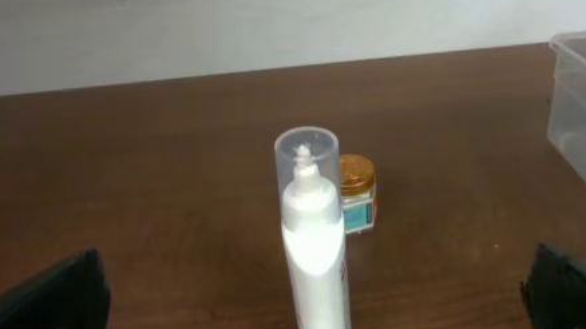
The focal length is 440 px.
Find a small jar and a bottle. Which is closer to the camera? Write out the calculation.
Small jar: pixel (356, 167), depth ≈ 31.7 cm
Bottle: pixel (307, 143), depth ≈ 19.3 cm
Compare the depths: 19.3 < 31.7
Closer: bottle
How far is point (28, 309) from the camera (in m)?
0.070
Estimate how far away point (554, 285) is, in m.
0.085
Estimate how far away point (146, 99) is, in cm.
58.0
